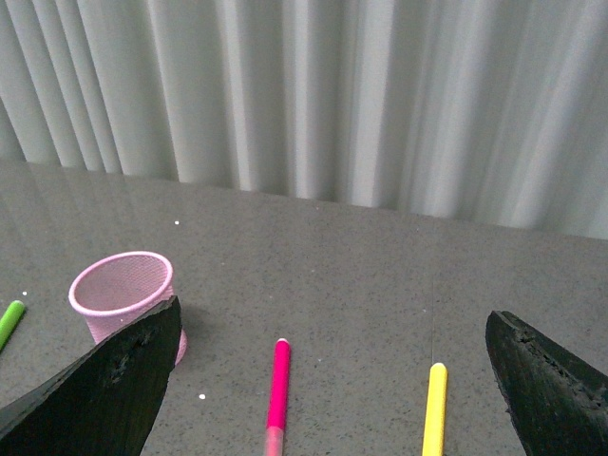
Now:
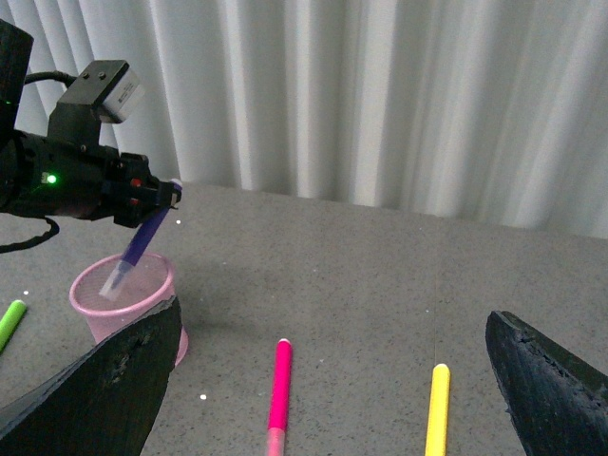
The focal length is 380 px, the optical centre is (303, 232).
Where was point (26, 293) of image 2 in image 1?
[24, 293]
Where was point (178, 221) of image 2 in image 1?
[176, 222]
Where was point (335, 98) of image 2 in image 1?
[333, 99]
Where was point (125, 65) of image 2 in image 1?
moved
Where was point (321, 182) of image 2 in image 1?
[319, 183]
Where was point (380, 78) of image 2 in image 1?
[377, 79]
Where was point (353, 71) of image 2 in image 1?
[351, 73]
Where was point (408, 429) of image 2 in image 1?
[405, 428]
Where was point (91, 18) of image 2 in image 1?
[90, 20]
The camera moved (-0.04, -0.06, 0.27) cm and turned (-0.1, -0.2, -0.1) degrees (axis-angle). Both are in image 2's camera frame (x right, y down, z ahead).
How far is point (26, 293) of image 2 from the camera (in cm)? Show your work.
Match in image 1: (24, 293)
Lens distortion: small
Corrected for the turn = (24, 293) rotated by (0.1, 0.2, 0.1) degrees = (26, 292)
Disparity in y = 292 - 293 = -1 px, too small to triangulate
Estimated depth ≈ 47.6 cm
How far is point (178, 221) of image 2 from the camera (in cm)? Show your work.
Match in image 1: (176, 222)
Lens distortion: small
Corrected for the turn = (176, 222) rotated by (0.1, 0.2, 0.1) degrees = (177, 221)
Disparity in x = 177 - 178 = -1 px, too small to triangulate
Estimated depth ≈ 62.2 cm
